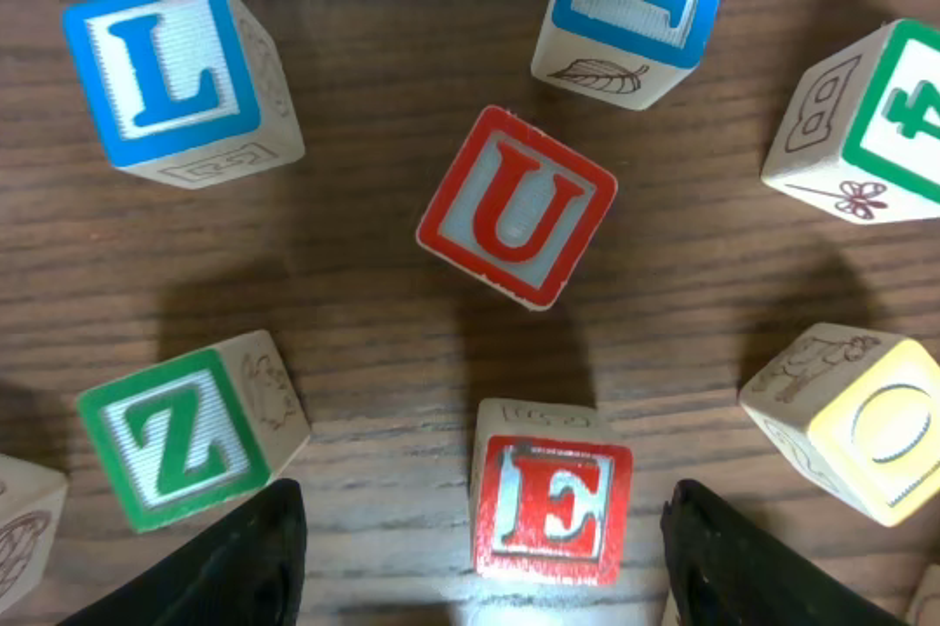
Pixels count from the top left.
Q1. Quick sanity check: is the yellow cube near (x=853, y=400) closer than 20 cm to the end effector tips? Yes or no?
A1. yes

